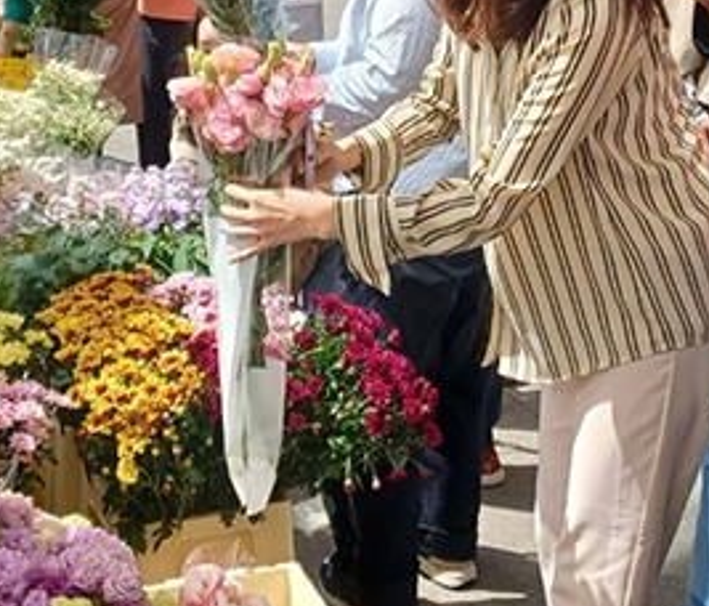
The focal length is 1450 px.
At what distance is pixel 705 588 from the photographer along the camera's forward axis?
2903mm

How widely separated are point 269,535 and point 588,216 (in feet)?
3.01

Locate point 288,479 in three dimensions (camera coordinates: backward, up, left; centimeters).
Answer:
(-249, -30, 11)

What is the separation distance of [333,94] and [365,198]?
945 millimetres

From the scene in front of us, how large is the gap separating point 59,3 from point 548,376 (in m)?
2.67

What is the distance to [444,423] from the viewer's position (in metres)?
3.08

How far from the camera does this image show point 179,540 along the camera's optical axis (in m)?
2.48

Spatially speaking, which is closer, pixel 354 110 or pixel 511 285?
pixel 511 285

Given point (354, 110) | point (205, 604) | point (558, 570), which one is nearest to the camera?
point (205, 604)

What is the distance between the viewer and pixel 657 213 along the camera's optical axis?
1999 millimetres

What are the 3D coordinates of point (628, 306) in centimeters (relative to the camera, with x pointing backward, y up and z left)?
(-201, 0, -38)

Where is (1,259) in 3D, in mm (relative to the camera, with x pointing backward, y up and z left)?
(-2723, 83, 663)

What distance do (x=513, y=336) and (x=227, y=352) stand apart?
429 millimetres

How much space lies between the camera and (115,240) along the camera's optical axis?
2.85 m

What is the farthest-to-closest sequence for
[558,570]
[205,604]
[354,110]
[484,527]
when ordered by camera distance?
1. [484,527]
2. [354,110]
3. [558,570]
4. [205,604]

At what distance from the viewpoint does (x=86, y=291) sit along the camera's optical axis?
2.58m

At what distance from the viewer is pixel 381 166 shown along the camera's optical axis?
223 centimetres

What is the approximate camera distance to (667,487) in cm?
210

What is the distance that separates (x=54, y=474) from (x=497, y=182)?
1.12 metres

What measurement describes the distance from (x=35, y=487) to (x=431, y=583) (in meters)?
1.12

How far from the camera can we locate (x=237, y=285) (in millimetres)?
2142

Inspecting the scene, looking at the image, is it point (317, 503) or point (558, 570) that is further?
point (317, 503)
